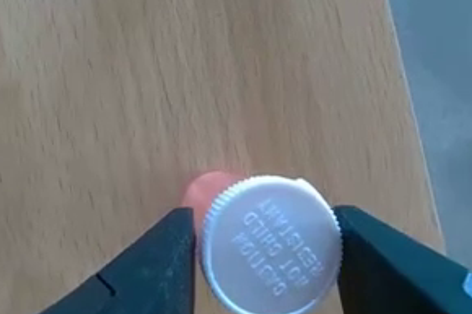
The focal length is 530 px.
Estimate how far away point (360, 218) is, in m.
0.098
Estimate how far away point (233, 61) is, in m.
0.163
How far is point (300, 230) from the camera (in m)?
0.095
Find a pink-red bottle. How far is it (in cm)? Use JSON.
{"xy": [264, 243], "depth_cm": 9.4}
